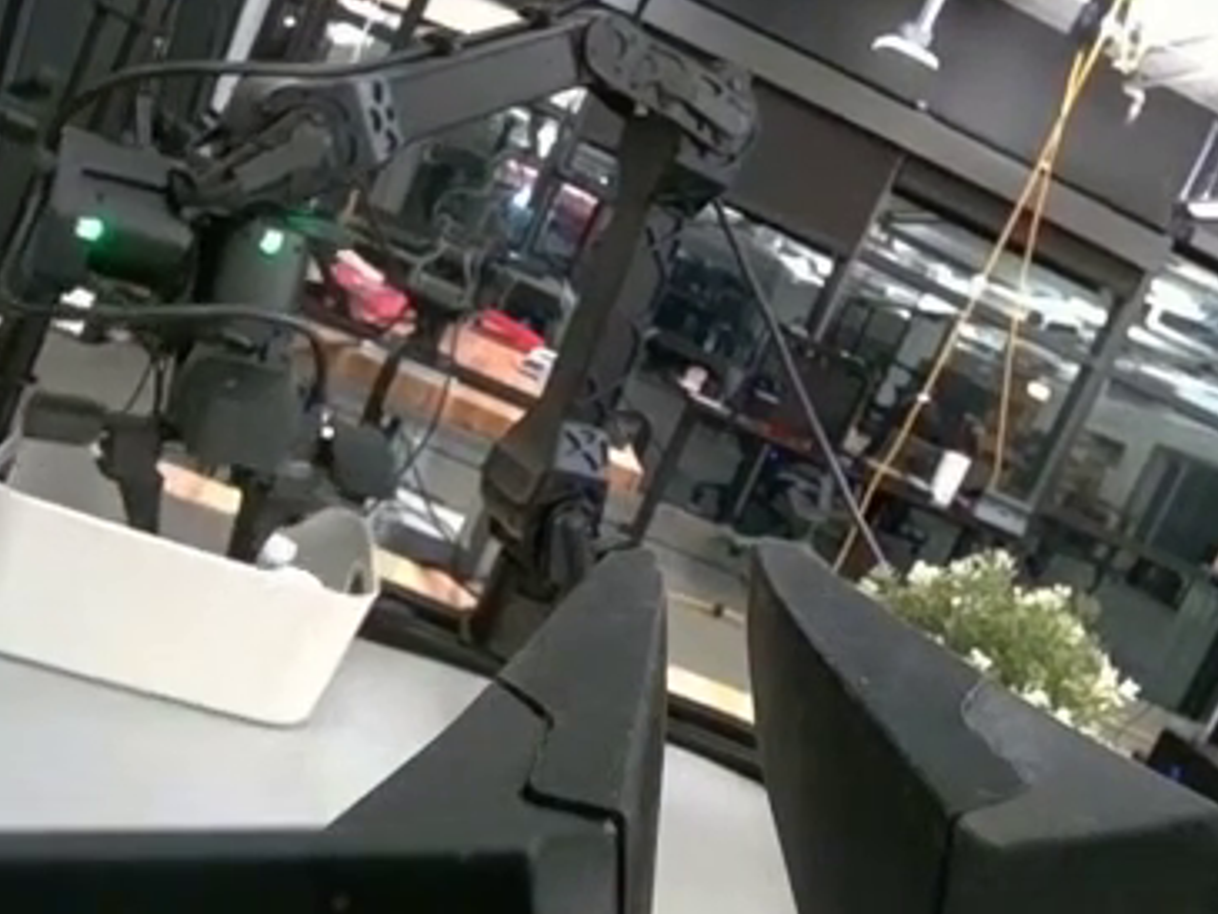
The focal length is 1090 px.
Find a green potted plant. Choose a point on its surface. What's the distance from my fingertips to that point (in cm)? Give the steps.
Where the fingertips would meet: at (728, 599), depth ≈ 10.9 cm
Green potted plant: at (1012, 625), depth ≈ 58.6 cm
Ahead = object depth - fingertip depth = 58.6 - 10.9 = 47.7 cm
Right of the fingertips ≈ 20.0 cm
Down from the fingertips ≈ 9.5 cm
Straight-line distance = √(ahead² + right² + down²) = √(47.7² + 20.0² + 9.5²) = 52.6 cm
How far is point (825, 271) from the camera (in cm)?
443.1
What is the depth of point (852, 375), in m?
4.164
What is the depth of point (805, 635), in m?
0.084
